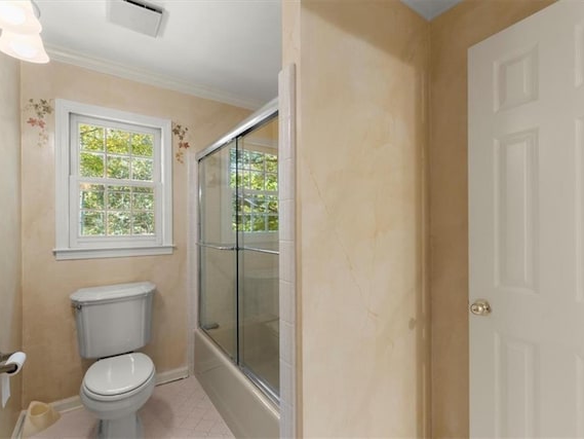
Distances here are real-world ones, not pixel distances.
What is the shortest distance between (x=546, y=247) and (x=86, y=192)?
2.48m

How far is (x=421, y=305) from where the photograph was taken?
55.2 inches

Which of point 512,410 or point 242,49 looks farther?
point 242,49

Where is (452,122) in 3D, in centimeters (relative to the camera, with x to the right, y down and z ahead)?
(71, -43, 134)

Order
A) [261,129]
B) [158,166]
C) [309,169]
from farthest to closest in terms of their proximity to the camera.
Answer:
[158,166] → [261,129] → [309,169]

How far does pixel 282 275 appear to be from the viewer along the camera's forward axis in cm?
107

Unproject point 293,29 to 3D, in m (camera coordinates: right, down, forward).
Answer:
(0.00, -0.64, 1.03)

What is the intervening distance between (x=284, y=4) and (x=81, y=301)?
6.23ft

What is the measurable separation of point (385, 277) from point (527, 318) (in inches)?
19.6

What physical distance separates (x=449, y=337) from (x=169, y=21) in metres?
2.11

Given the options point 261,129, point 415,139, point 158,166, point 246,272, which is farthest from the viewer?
point 158,166

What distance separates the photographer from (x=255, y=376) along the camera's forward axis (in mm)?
1653

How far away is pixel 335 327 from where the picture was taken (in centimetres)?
108

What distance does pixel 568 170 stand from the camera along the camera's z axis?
0.98 m

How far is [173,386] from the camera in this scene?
2.24 meters

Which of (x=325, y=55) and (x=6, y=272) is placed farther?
(x=6, y=272)

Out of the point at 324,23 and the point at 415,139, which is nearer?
the point at 324,23

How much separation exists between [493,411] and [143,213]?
7.49 ft

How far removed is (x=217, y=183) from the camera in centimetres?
219

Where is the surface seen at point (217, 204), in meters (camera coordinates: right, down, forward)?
(-0.54, -0.11, 2.19)

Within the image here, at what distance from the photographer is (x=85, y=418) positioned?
6.17 feet

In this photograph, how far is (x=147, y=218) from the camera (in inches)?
88.4

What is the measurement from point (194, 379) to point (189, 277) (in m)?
0.78
